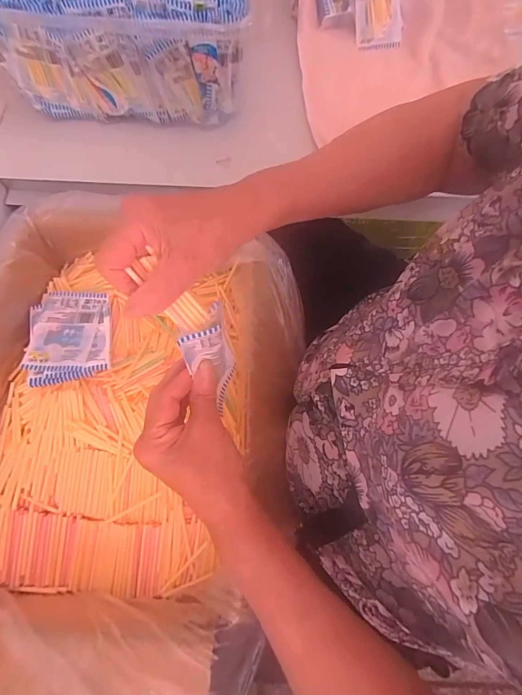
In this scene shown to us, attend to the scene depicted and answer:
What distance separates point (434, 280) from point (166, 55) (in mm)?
372

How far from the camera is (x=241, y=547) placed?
0.244m

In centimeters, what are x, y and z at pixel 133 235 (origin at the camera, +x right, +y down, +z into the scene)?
(-8.2, -7.2, 22.3)

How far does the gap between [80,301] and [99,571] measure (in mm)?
291

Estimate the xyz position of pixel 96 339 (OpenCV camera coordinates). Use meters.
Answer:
(-0.187, -0.009, 0.395)

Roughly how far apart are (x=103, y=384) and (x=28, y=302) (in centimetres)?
14.2

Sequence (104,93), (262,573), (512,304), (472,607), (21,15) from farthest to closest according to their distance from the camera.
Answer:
(104,93) > (21,15) > (262,573) > (512,304) > (472,607)

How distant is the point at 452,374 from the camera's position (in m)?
0.205

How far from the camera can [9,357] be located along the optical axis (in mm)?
378

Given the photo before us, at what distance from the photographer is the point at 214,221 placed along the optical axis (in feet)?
0.764

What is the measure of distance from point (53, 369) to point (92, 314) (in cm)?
7.7

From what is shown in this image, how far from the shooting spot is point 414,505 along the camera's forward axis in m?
0.199

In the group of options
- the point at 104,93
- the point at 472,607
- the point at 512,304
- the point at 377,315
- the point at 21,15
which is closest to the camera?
the point at 472,607

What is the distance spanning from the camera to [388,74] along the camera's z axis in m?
0.518

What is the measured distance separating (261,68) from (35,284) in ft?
1.220

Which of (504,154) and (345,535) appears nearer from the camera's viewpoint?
(504,154)

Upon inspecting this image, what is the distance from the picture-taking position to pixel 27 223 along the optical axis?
14.91 inches

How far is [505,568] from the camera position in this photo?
0.537 ft

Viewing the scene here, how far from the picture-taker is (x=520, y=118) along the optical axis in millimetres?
234

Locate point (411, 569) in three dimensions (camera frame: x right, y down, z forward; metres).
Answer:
(0.094, 0.139, 0.221)

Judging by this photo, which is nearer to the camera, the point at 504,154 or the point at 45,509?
the point at 504,154

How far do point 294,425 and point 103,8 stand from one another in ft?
1.589

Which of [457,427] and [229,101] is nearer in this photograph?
[457,427]
